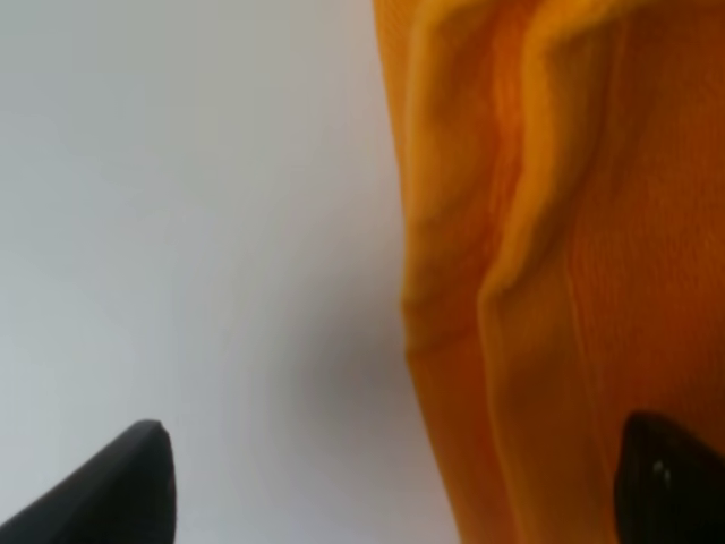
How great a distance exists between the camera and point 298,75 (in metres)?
0.143

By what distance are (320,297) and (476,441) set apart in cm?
4.3

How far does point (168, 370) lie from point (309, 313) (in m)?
0.031

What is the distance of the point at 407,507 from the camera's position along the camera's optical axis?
143 millimetres

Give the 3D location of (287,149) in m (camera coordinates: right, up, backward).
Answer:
(-0.015, 0.025, -0.144)

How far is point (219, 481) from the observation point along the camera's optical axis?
0.142 meters

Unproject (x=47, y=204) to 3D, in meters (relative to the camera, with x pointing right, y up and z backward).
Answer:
(-0.064, 0.013, -0.142)

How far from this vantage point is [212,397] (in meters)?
0.143

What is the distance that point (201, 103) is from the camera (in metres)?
0.143

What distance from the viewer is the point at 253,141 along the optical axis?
14.3 cm

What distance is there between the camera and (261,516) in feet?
0.466

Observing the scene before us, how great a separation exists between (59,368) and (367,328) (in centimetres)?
6.3

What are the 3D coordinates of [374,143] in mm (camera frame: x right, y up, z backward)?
(3, 26, -144)

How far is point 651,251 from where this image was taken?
0.126 meters

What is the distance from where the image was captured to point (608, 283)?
12.7 cm

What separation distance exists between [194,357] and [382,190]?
0.171 feet

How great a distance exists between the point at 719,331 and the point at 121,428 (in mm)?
116

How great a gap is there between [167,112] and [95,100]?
14mm
